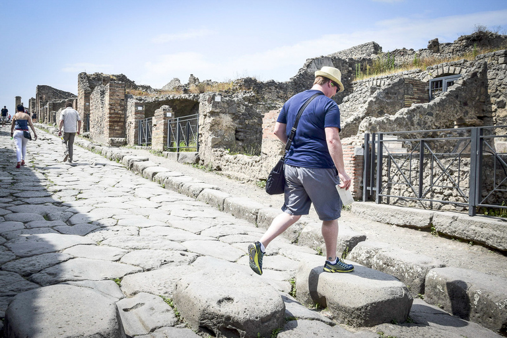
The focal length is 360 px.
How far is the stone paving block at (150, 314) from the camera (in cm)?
220.1
